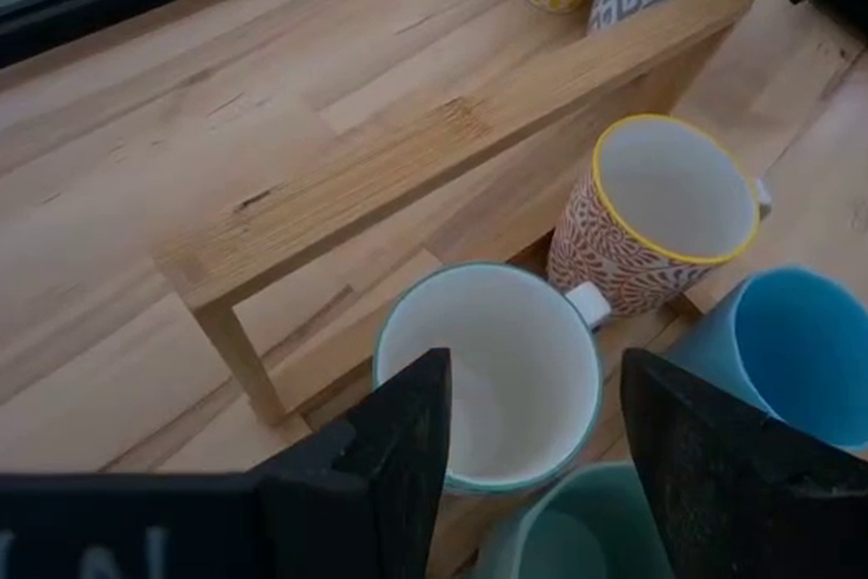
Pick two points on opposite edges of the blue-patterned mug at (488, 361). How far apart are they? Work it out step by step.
Physical size ≈ 8.6 cm
Edges: (476, 494), (497, 265)
Size in the image = √((497 − 476)² + (494 − 265)²) = 230 px
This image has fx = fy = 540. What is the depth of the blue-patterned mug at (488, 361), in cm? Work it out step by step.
Depth = focal length × physical size / size in the image = 540 × 8.6 / 230 = 20.2 cm
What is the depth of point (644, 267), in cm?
23.9
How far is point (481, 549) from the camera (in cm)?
26.2
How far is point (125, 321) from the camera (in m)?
0.273
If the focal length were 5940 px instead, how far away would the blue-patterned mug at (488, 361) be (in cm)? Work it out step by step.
Depth = focal length × physical size / size in the image = 5940 × 8.6 / 230 = 222.1 cm
